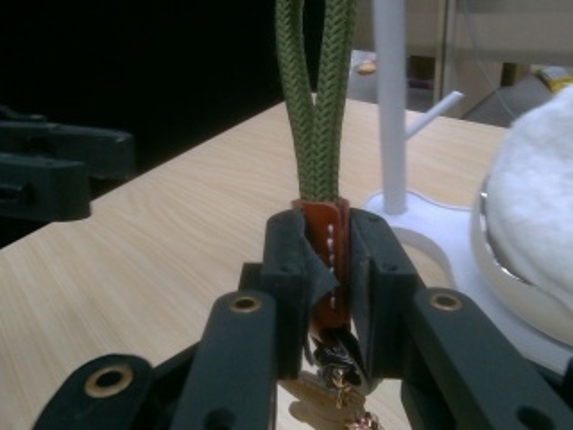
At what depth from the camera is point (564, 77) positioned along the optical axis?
184.5 centimetres

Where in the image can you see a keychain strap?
(316,99)

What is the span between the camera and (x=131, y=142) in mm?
198

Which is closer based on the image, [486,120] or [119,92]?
[119,92]

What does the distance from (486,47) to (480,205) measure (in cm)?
152.6

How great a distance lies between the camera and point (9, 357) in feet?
0.987

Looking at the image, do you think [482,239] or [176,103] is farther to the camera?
[176,103]

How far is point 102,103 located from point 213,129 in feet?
0.892

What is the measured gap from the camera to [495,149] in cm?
42.0

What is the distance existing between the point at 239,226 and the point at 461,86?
1578 mm

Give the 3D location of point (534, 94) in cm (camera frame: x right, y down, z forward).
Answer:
(119.8, -58.4, 186.3)

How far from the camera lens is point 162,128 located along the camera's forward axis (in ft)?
2.808

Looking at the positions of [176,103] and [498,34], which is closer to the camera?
[176,103]

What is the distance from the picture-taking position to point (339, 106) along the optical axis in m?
0.086

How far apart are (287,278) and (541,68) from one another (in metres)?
2.424

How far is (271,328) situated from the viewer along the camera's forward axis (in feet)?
0.207

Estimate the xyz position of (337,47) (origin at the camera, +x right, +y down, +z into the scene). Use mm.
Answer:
(11, -36, 82)

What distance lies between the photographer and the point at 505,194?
200mm
